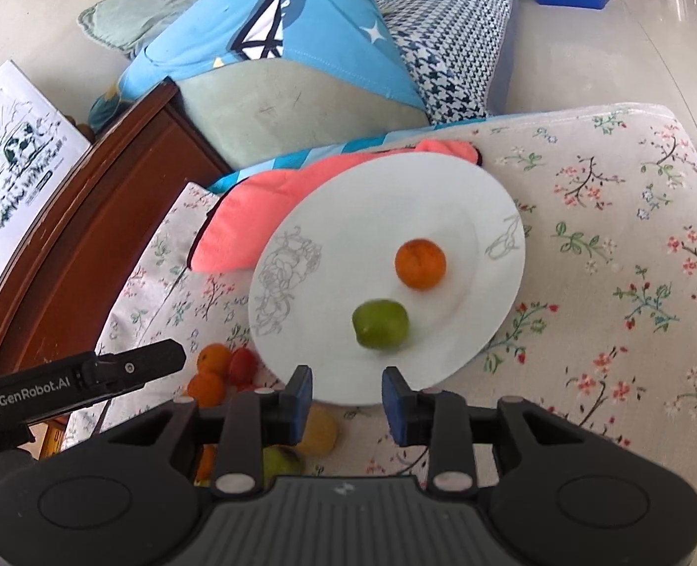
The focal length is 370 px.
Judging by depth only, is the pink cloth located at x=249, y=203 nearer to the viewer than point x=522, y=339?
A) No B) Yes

A

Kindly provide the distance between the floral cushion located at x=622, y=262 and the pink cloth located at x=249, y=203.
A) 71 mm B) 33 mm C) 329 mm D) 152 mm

C

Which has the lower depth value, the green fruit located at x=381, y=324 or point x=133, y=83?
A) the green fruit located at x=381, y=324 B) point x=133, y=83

A

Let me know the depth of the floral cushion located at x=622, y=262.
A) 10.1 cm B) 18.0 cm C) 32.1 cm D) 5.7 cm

B

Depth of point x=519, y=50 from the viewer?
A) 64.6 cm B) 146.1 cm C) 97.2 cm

C

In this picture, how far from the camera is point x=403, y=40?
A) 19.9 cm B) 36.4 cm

B

